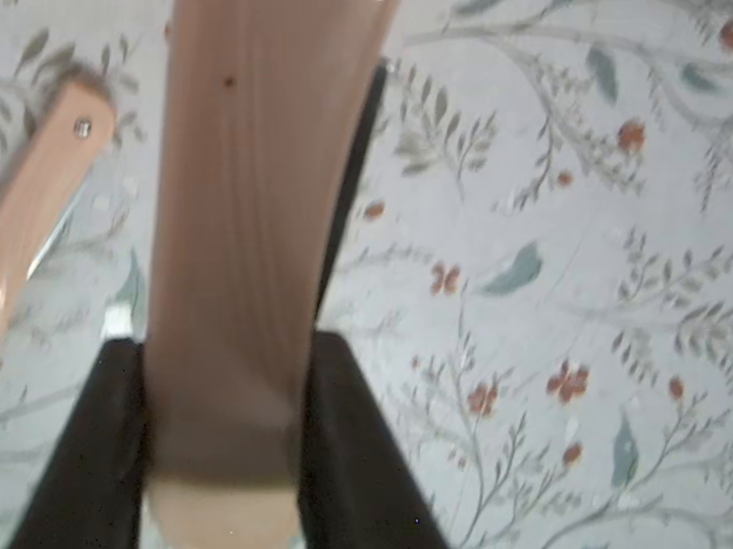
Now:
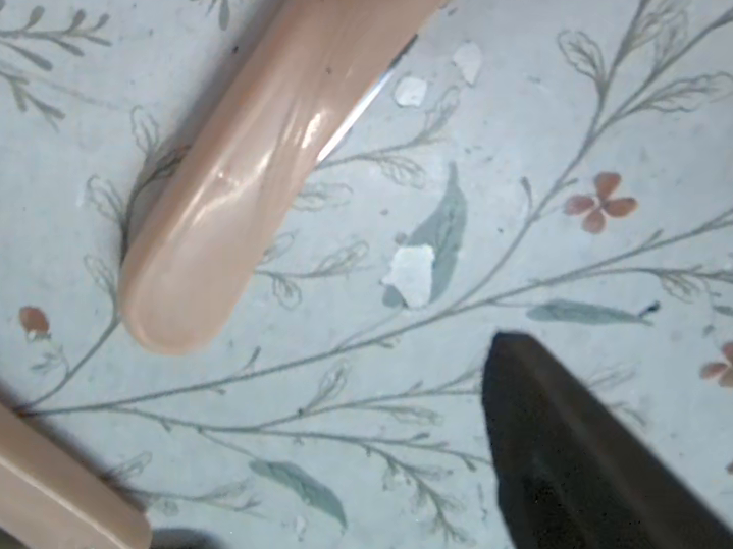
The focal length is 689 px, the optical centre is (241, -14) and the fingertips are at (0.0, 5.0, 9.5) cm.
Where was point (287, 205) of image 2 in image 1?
[33, 278]
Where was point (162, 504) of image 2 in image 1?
out of view
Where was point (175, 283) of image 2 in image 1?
out of view
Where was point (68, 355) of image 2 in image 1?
out of view
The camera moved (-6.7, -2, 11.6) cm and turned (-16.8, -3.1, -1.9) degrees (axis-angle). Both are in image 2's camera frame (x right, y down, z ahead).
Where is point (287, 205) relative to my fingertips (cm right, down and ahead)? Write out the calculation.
Match in image 1: (33, 278)
Lens distortion: small
Corrected for the turn = (33, 278) rotated by (16.8, 3.1, 1.9) degrees = (81, 52)
Shift in x = 81 - 287 = -206 px
Pixels from centre = 81 - 241 = -160 px
Depth = (focal length × move right - pixels from centre × move ahead) / shift = (689 × (-6.7) - (-160) × 11.6) / (-206) = (-4616.3 - (-1856)) / (-206) = -2760.3 / (-206) = 13.4 cm
Right of the camera ≈ 0.9 cm
Down from the camera ≈ 4.0 cm
Offset = (right, down, depth) - fingertips = (0.9, 4.0, 13.4) - (0.0, 5.0, 9.5) = (0.9, -1.0, 3.9) cm
Would the fingertips close on that exact spot? no
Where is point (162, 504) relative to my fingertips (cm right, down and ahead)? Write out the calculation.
Match in image 1: out of view, so can't triangulate
Depth by eye ≈ 16.6 cm
Right of the camera ≈ -1.9 cm
Down from the camera ≈ 11.7 cm
Offset = (right, down, depth) - fingertips = (-1.9, 11.7, 16.6) - (0.0, 5.0, 9.5) = (-1.9, 6.7, 7.1) cm
Would the fingertips close on that exact spot? no
